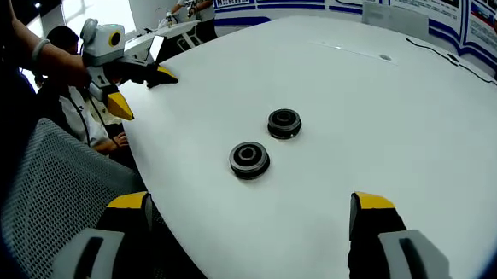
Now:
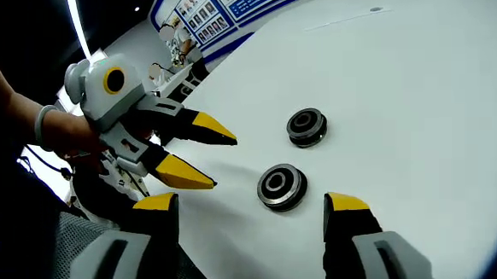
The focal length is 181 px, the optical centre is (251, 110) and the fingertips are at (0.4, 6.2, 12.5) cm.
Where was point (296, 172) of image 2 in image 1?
[265, 153]
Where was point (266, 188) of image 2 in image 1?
[238, 155]
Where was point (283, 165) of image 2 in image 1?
[257, 143]
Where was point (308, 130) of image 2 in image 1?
[285, 126]
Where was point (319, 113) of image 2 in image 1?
[298, 117]
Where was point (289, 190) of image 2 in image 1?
[255, 164]
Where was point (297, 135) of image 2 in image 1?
[275, 126]
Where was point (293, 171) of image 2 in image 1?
[263, 150]
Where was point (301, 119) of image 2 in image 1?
[283, 116]
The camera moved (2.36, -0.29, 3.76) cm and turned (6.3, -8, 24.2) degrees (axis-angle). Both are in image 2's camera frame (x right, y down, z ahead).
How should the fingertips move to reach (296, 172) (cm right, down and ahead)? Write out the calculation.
In image 1: (265, 153)
Lens distortion: too large to triangulate
Estimated depth ≈ 14.2 cm
Right of the camera ≈ 3.8 cm
Down from the camera ≈ 5.2 cm
Offset = (right, down, depth) - fingertips = (3.8, 5.2, 14.2) - (0.4, 6.2, 12.5) = (3.4, -1.0, 1.7) cm
Between the fingers? no
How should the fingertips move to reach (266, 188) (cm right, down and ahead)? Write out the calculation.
In image 1: (238, 155)
Lens distortion: small
Corrected for the turn = (238, 155) rotated by (-6.3, 8, -24.2) degrees = (287, 173)
Shift in x = 287 - 266 = 21 px
Pixels from centre = 287 - 251 = 36 px
Depth = (focal length · move right - pixels from centre · move ahead) / shift = (181 · 2.36 - 36 · 3.76) / 21 = (427.16 - 135.36) / 21 = 291.8 / 21 = 13.9 cm
Right of the camera ≈ 1.3 cm
Down from the camera ≈ 6.3 cm
Offset = (right, down, depth) - fingertips = (1.3, 6.3, 13.9) - (0.4, 6.2, 12.5) = (0.9, 0.1, 1.4) cm
Between the fingers? maybe
